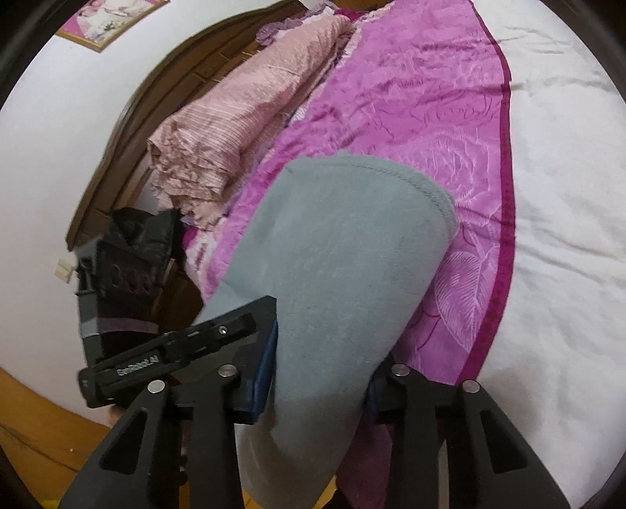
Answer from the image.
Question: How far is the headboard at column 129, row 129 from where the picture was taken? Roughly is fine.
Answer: Somewhere near 28 in.

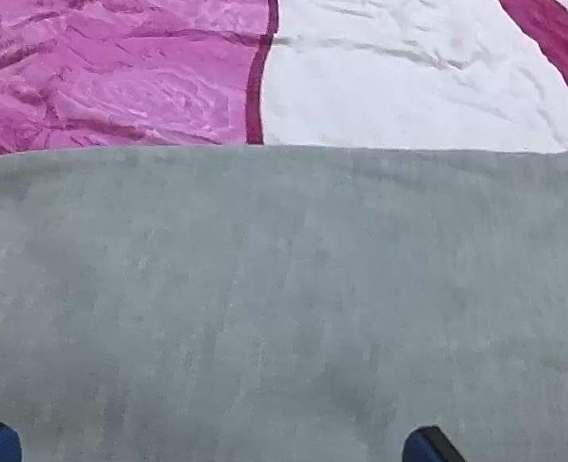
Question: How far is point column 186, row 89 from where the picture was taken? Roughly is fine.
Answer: Somewhere near 11 in.

